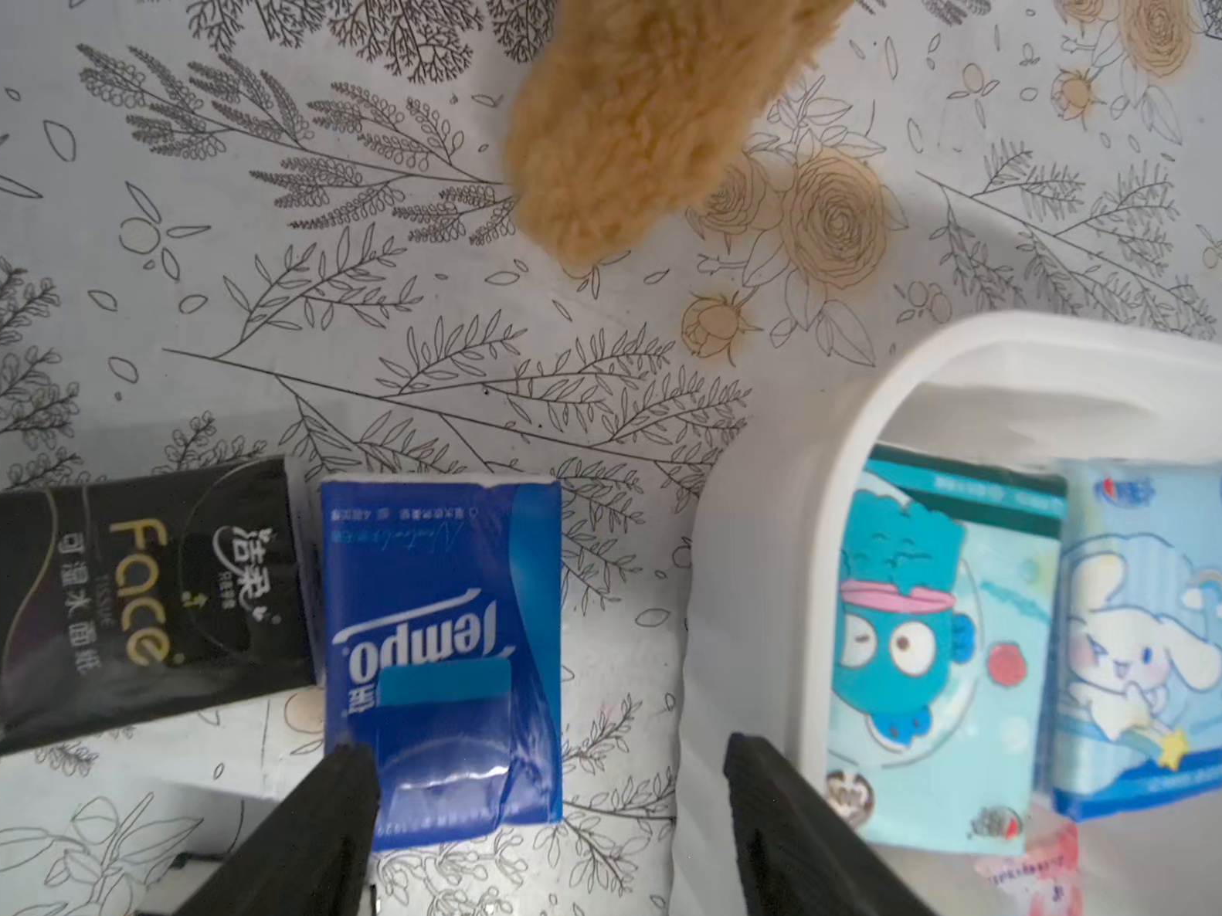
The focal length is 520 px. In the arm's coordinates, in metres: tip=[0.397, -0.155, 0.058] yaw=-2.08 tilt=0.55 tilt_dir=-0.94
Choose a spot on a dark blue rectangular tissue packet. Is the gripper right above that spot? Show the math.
Dark blue rectangular tissue packet: pixel (441, 642)
Where the gripper would land: (519, 717)
Offset right in the image ≈ -0.016 m
Offset up in the image ≈ 0.016 m
Image right, in the arm's axes = (cos(yaw), sin(yaw)) = (cos(-2.08), sin(-2.08)) = (-0.487, -0.873)
Image up, in the arm's axes = (-sin(yaw), cos(yaw)) = (0.873, -0.487)
Move = offset right × image right + offset up × image up = -0.016 × (-0.487, -0.873) + 0.016 × (0.873, -0.487) = (0.022, 0.006) m
Target = tip + move = (0.397, -0.155) + (0.022, 0.006) = (0.419, -0.149) m
Distance to move = √(0.022² + 0.006²) = 0.023 m
Lined up (within 0.02 m)? 0.023 ≥ 0.02, so no
